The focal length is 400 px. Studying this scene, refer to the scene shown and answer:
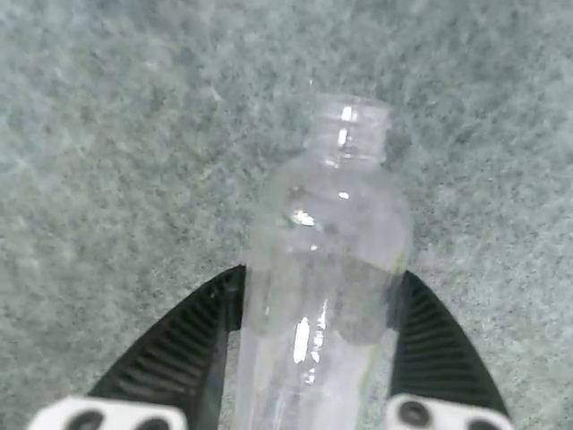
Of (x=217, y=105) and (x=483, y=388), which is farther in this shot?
(x=217, y=105)

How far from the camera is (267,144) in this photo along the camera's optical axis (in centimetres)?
13.3

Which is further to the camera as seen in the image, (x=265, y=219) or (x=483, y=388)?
(x=265, y=219)

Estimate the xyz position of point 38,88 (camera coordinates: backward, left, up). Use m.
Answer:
(-0.120, 0.076, 0.038)

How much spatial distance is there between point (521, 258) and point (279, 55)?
0.12 metres

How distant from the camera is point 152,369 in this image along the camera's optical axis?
0.288ft

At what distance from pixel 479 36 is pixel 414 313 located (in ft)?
0.30

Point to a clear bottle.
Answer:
(327, 241)

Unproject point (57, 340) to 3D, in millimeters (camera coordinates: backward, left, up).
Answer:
(-144, 84, -45)

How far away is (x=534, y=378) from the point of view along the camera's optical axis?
0.597 ft

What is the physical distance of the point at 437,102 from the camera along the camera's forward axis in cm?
13.7

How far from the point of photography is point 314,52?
0.13 meters

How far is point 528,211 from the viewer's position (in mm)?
155

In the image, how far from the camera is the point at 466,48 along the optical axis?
133mm

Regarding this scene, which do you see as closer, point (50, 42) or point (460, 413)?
point (460, 413)

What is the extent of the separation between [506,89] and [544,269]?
7.6 centimetres

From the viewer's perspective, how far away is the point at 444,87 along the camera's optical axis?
13.5 cm

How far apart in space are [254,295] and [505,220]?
0.10 metres
